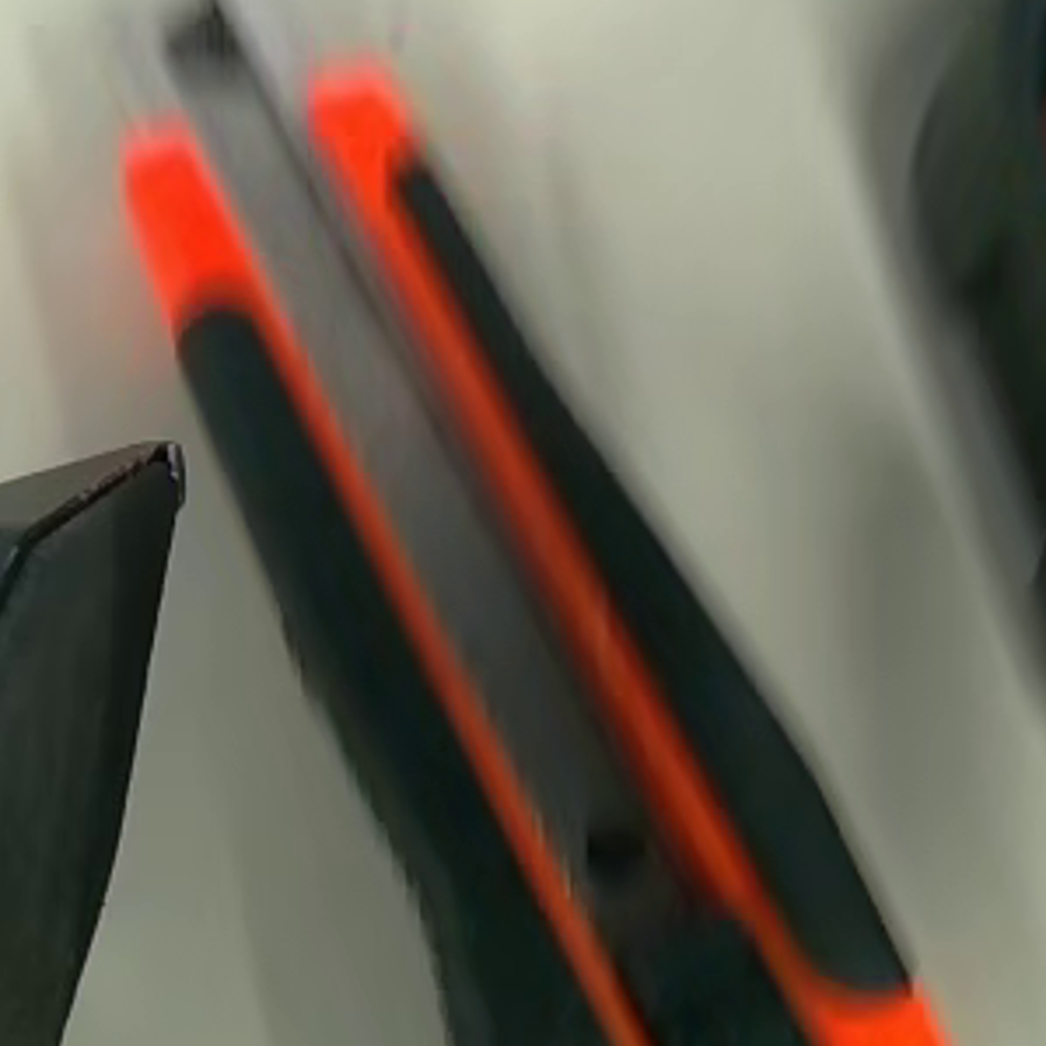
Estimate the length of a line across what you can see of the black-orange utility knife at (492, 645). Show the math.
Real span ≈ 3.0 cm
Endpoints: (333, 720), (669, 563)
Span in the image = √((669 − 333)² + (720 − 563)²) = 371 px
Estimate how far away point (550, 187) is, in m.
0.138
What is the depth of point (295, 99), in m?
0.135
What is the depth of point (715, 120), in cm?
14.3
